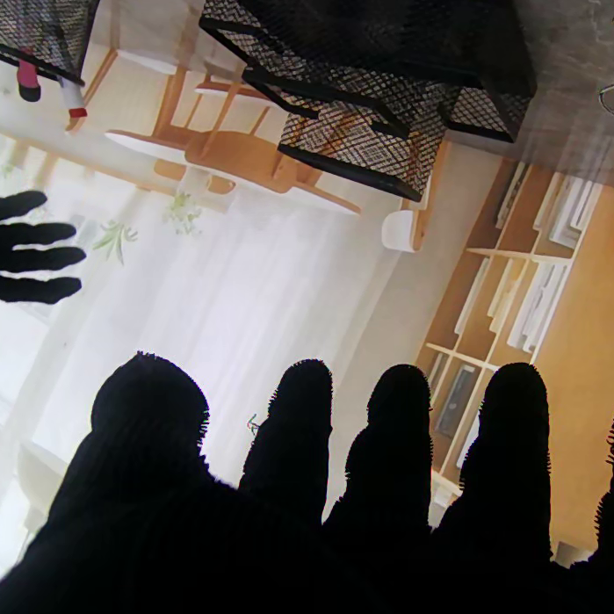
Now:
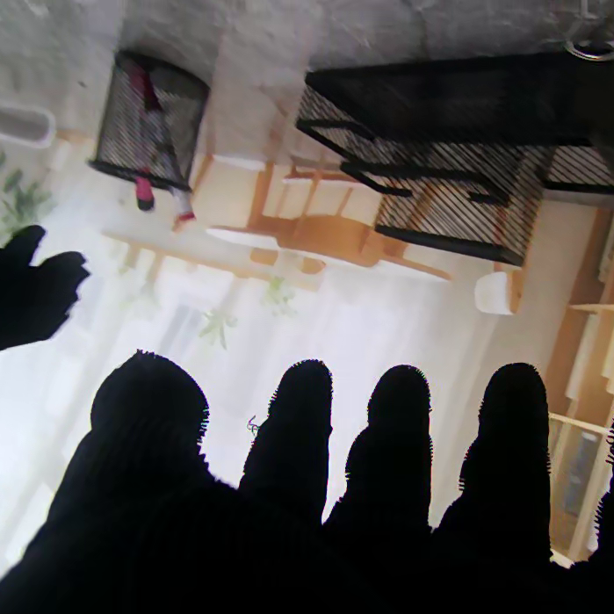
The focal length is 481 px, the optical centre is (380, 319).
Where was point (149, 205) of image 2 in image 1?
[34, 95]
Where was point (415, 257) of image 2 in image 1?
[327, 187]
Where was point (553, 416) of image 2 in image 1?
[441, 350]
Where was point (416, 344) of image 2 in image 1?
[320, 275]
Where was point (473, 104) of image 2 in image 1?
[380, 28]
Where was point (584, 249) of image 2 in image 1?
[487, 196]
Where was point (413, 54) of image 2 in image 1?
out of view
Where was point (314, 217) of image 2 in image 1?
[226, 133]
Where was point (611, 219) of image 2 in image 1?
[514, 169]
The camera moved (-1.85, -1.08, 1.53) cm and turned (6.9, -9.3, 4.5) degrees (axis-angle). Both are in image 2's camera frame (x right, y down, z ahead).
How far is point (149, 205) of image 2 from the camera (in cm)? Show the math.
In image 1: (34, 95)
Lens distortion: small
Without the rotation = (34, 95) rotated by (-6.9, 9.3, -4.5) degrees = (140, 200)
Parallax in x = 140 - 149 = -9 px, too small to triangulate
Estimated depth ~ 48.7 cm
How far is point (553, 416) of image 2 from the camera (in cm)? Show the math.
In image 1: (441, 350)
Lens distortion: small
Without the rotation = (441, 350) rotated by (-6.9, 9.3, -4.5) degrees = (529, 403)
Parallax in x = 529 - 553 = -24 px
Pixels from centre = 529 - 380 = 149 px
Depth = (focal length * move right - pixels from centre * move ahead) / parallax = (481 * (-1.85) - 149 * 1.53) / (-24) = (-889.85 - 227.97) / (-24) = -1117.82 / (-24) = 46.6 cm
